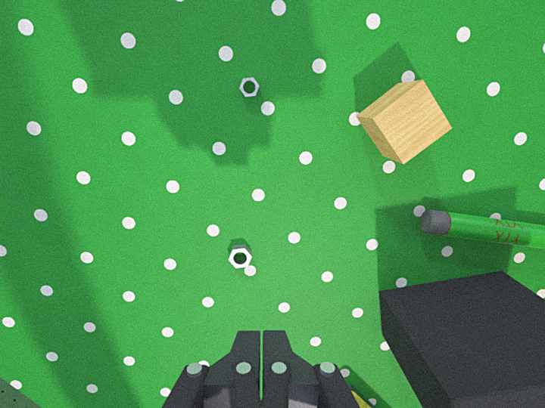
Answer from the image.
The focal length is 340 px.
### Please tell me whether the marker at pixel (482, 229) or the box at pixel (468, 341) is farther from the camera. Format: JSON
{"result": "marker"}

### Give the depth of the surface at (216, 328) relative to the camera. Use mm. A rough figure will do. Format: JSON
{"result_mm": 235}

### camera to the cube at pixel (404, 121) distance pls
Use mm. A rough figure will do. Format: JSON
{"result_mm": 171}

